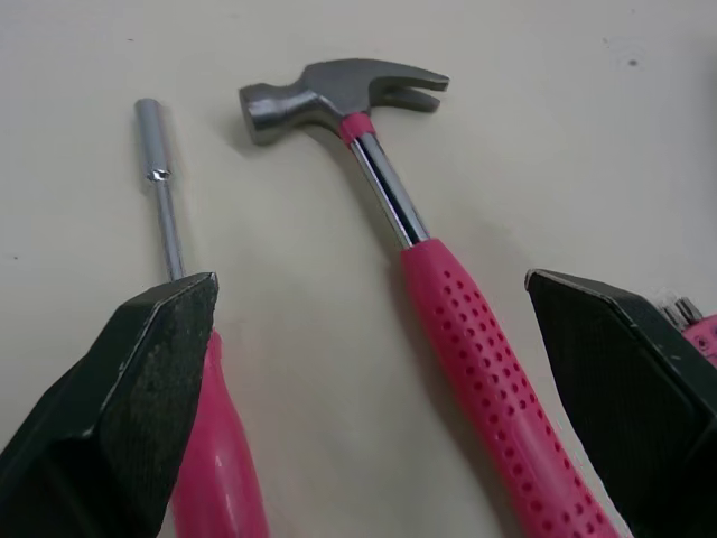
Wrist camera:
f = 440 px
1. Straight-line distance, the spot at pixel [646, 396] to the spot at pixel [401, 272]?
A: 4 cm
B: 8 cm
B
2. closest to cam between the spot at pixel [226, 411] and the spot at pixel [131, 268]?
A: the spot at pixel [131, 268]
B: the spot at pixel [226, 411]
B
3. Compare the depth of the spot at pixel [360, 426] and the spot at pixel [136, 392]. Which is farther?
A: the spot at pixel [360, 426]
B: the spot at pixel [136, 392]
A
4. is the spot at pixel [646, 396] behind the spot at pixel [285, 85] depth-wise
A: Yes
B: No
B
